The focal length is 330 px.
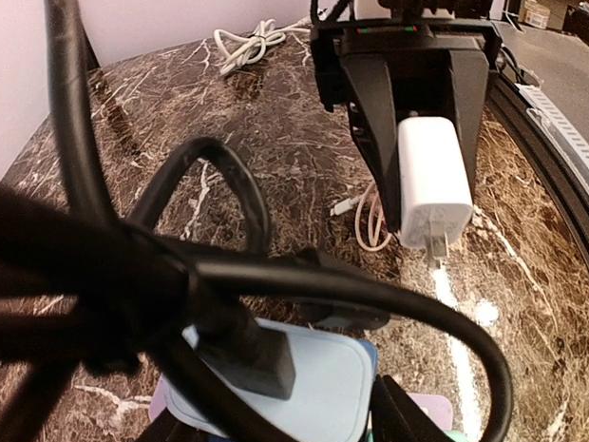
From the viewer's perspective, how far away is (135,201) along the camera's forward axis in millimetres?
291

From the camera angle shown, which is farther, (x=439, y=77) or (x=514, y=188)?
(x=514, y=188)

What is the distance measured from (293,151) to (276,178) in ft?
0.128

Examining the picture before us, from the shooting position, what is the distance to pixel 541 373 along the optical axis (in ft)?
0.519

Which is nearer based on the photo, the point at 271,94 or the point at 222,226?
the point at 222,226

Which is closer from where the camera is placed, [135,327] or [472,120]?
[135,327]

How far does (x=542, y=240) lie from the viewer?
22.0 centimetres

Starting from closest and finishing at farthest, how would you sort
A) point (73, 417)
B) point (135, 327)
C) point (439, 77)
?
point (135, 327) → point (439, 77) → point (73, 417)

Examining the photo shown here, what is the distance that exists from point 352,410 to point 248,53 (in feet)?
1.568

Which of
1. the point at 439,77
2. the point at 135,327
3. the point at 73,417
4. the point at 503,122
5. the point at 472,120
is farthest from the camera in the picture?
the point at 503,122

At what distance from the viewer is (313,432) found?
0.073m

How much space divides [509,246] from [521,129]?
0.601 feet

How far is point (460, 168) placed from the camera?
11.5 cm

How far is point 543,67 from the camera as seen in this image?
1.365 ft

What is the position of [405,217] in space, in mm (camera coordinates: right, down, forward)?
(43, -1, 121)

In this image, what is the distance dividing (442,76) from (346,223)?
137mm

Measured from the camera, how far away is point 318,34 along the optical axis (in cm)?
14.6

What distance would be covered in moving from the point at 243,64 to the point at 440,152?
400mm

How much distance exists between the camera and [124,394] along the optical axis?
0.177m

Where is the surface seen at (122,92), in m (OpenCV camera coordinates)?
(-0.285, -0.214, 0.460)

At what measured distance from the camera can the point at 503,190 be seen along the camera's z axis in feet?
0.843

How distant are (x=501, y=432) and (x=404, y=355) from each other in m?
0.125

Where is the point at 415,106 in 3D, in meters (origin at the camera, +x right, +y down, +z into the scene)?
(0.068, -0.063, 0.165)
